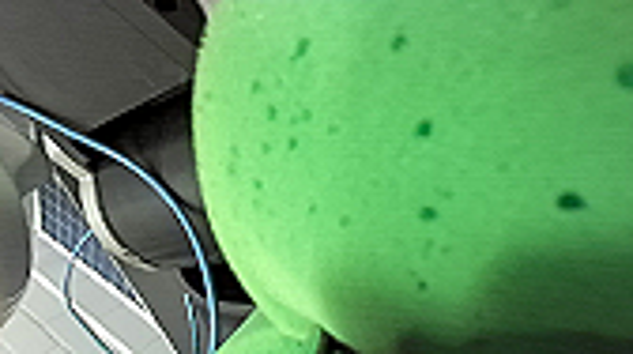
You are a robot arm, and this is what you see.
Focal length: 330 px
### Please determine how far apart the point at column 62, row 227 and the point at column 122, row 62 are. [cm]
114.2 centimeters

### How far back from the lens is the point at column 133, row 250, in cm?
21.7 centimeters

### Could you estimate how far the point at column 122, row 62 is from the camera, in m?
0.141 meters

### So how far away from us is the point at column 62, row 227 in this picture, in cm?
102.7 centimeters

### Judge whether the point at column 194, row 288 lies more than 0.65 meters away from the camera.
no

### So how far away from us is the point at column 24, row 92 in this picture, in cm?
17.4 centimeters

